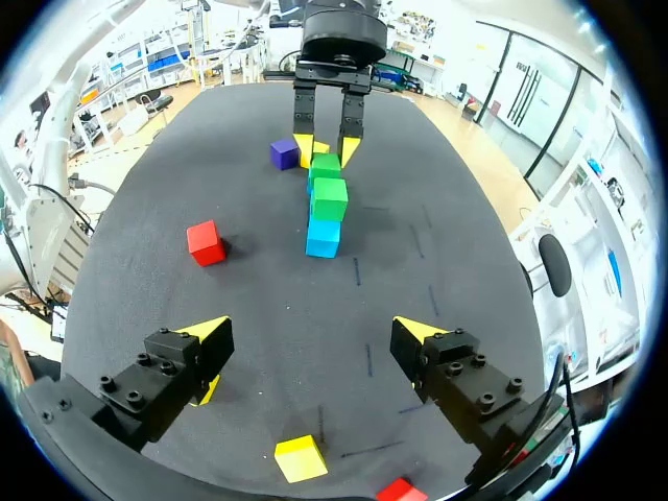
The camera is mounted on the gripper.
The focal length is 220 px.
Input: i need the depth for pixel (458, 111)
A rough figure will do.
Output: 3.22 meters
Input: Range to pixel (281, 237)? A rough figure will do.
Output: 0.23 meters
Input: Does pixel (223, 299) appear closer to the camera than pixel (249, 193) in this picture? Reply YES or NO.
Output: YES
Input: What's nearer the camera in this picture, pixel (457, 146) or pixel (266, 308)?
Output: pixel (266, 308)
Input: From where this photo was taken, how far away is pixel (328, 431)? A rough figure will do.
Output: 0.13 meters
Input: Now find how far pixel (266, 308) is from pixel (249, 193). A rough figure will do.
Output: 0.15 meters
